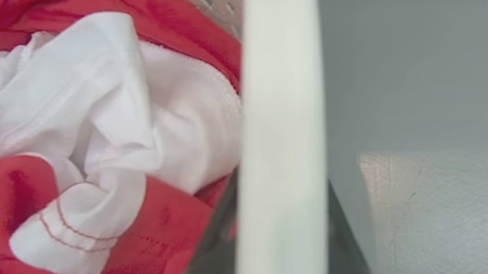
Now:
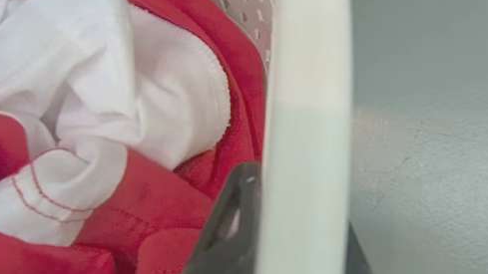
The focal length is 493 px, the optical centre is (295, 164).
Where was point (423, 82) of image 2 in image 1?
[410, 118]
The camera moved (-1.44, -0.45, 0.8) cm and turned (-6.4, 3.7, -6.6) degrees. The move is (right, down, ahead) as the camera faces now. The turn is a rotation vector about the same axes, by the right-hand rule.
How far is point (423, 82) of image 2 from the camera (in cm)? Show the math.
Same point in image 1: (410, 118)
Lens distortion: small
Corrected for the turn = (410, 118) rotated by (6.4, -3.7, 6.6) degrees = (386, 75)
Parallax in x = 386 − 423 = -37 px
Pixels from centre = 386 − 295 = 91 px
Depth = (focal length × move right − pixels from centre × move ahead) / parallax = (493 × (-1.44) − 91 × 0.8) / (-37) = (-709.92 − 72.8) / (-37) = -782.72 / (-37) = 21.2 cm
